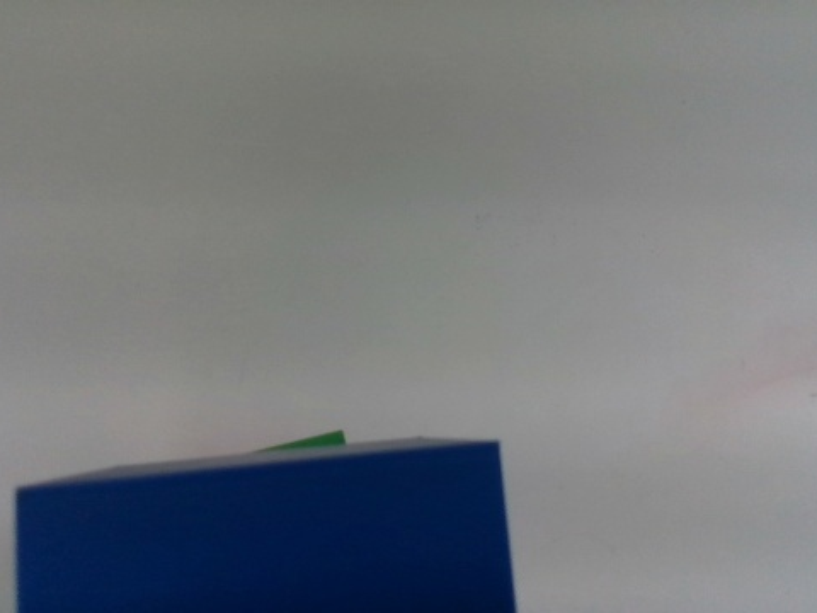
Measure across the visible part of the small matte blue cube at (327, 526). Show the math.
True span ≈ 9.3 cm
Edges: (17, 526), (506, 526)
Span in the image = 506 − 17 = 489 px
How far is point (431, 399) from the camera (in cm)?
24.5
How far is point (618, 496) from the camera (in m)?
0.246
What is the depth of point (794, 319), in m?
0.250
